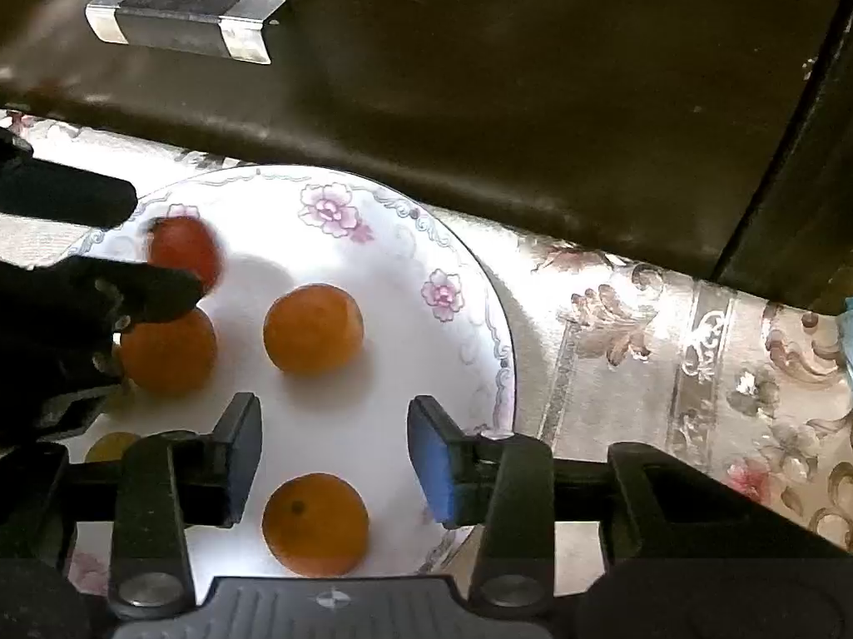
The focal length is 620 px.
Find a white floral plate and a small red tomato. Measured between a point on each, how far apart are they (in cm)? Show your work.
White floral plate: at (290, 226), depth ≈ 24.7 cm
Small red tomato: at (183, 241), depth ≈ 20.6 cm
Offset in the image plane ≈ 3.4 cm
Depth offset = 24.7 - 20.6 = 4.1 cm
Straight-line distance = √(offset in the image plane² + depth offset²) = √(3.4² + 4.1²) = 5.3 cm
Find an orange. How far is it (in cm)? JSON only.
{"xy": [317, 523], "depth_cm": 16.0}
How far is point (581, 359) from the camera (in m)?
0.214
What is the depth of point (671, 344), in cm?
20.9
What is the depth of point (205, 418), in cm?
21.2
